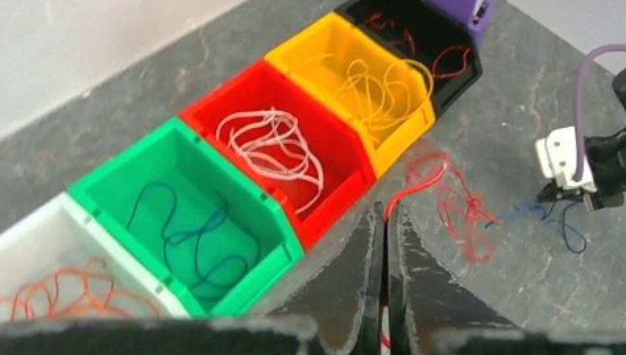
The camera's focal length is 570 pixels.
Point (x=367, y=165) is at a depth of 24 in.
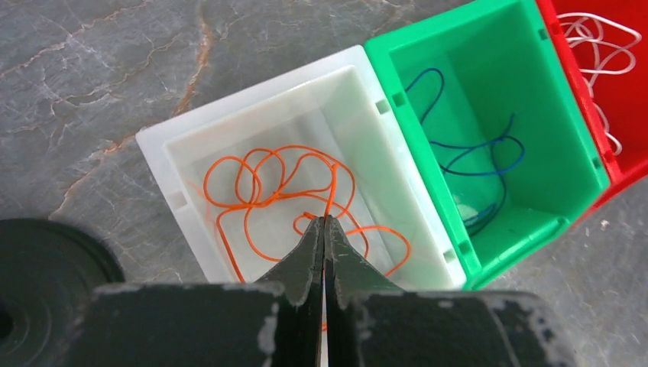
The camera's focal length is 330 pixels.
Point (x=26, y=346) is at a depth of 7 in.
